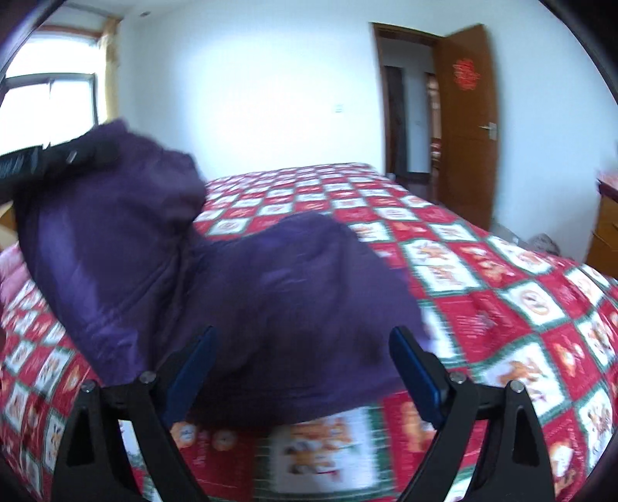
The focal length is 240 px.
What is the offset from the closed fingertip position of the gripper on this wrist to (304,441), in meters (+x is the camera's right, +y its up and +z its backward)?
(0.001, -0.089, -0.003)

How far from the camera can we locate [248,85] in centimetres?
169.9

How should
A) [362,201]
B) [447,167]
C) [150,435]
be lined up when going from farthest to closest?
[447,167]
[362,201]
[150,435]

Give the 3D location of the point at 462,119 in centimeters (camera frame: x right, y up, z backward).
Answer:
(155.7, 139.7, -157.7)

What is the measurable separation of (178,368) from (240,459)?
0.362 ft

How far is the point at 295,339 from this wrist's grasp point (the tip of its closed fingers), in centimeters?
3.7

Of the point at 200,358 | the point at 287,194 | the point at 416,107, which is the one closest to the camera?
the point at 200,358

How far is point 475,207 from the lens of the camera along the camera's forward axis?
1787mm

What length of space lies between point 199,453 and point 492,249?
1.549 feet

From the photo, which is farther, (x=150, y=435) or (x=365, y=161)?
(x=365, y=161)

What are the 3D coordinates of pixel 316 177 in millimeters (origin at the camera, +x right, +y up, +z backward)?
(58, 339, -893)

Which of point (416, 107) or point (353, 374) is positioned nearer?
point (353, 374)

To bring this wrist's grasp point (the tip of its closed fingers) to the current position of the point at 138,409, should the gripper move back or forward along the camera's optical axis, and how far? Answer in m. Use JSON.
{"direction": "back", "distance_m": 0.081}

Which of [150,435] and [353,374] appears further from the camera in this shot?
[353,374]

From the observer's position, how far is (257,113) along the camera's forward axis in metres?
1.851

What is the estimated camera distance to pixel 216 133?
6.255ft

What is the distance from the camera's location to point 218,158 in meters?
2.024

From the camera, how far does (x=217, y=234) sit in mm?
472

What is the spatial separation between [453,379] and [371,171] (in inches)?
42.59

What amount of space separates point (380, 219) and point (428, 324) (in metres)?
0.287

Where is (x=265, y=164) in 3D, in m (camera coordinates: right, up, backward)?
(-0.342, 0.945, -2.099)

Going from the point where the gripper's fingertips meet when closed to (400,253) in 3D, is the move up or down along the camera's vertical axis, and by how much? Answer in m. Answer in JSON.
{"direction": "up", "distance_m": 0.052}

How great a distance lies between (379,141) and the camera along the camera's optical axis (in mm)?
2022

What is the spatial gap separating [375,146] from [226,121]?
1.455 metres

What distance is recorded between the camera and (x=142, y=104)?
1605mm

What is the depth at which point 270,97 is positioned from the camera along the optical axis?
177.8cm

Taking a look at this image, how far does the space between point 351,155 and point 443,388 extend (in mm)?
2346
